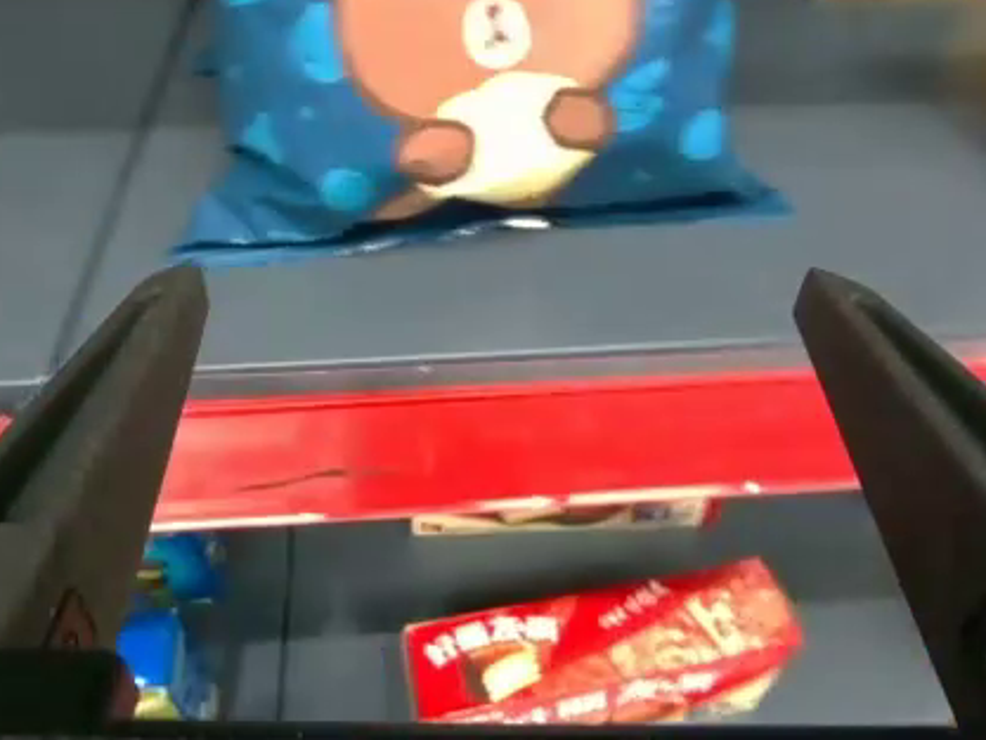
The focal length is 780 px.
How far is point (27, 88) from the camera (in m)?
0.347
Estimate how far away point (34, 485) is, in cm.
8.1
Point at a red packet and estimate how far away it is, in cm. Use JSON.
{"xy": [611, 634], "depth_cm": 50.8}
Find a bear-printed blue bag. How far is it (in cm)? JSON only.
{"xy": [481, 53], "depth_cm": 23.1}
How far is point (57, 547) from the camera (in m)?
0.074
